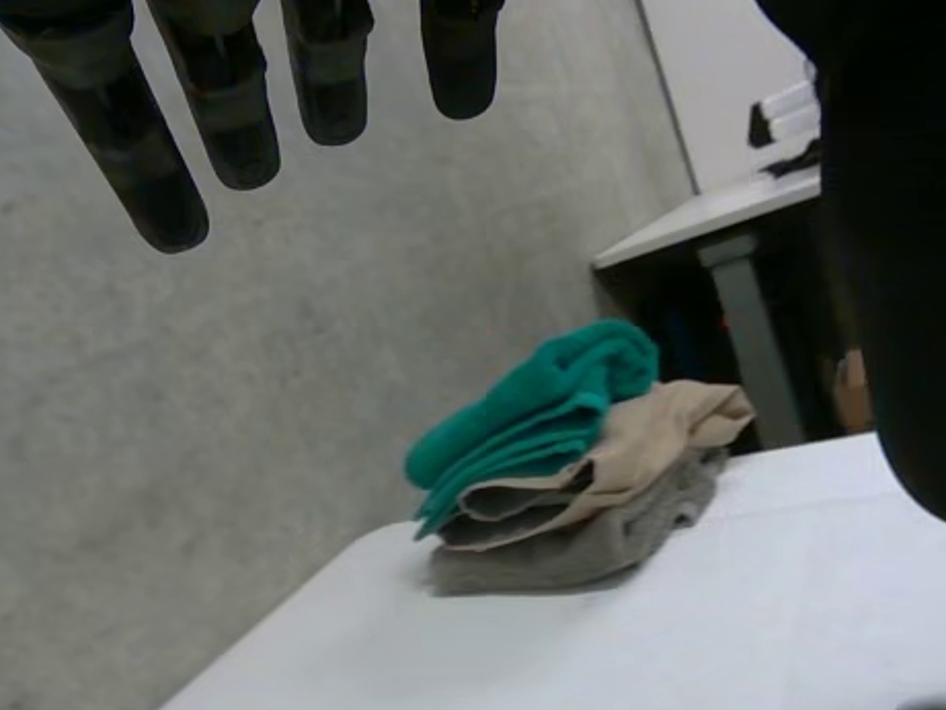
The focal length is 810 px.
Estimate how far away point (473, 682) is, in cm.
54.4
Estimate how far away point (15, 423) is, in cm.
65.4
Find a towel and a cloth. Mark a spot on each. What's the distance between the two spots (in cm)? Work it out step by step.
Towel: pixel (538, 419), depth ~ 60.4 cm
Cloth: pixel (680, 415), depth ~ 65.3 cm
Gap across the image ~ 11.8 cm
Depth gap = 65.3 - 60.4 = 4.9 cm
Total distance = sqrt(gap across the image**2 + depth gap**2) = sqrt(11.8**2 + 4.9**2) = 12.8 cm
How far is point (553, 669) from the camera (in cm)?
52.1
